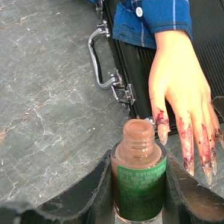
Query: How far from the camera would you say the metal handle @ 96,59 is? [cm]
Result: 42.9 cm
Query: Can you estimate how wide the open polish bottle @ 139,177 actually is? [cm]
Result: 2.3 cm
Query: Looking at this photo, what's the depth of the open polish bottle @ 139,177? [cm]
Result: 10.9 cm
